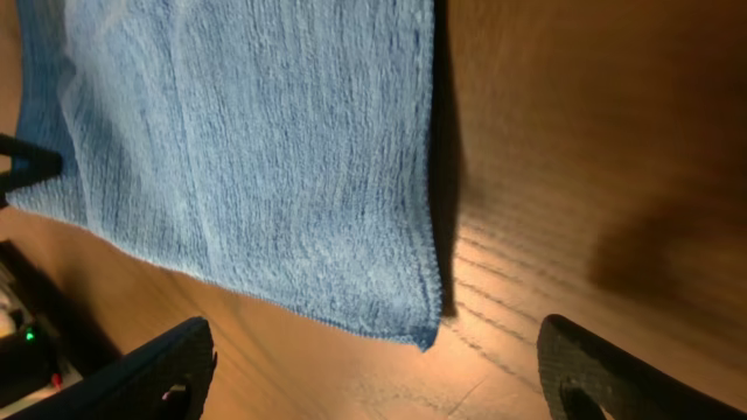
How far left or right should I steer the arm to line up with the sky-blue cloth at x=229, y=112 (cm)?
left 6.5 centimeters
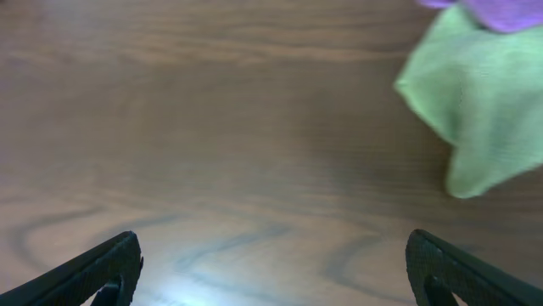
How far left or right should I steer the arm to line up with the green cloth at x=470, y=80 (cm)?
right 16.1 centimeters
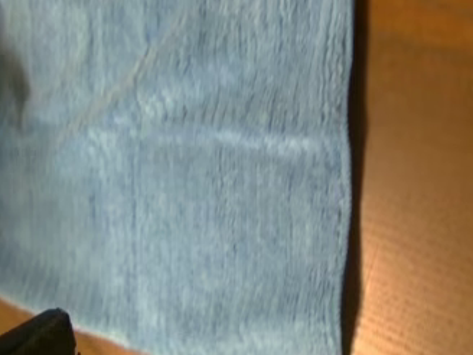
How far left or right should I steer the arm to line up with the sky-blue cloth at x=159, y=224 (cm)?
left 7.6 centimeters
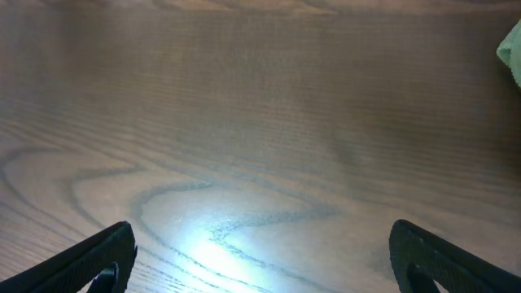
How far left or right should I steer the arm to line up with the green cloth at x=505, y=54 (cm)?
right 19.2 centimeters
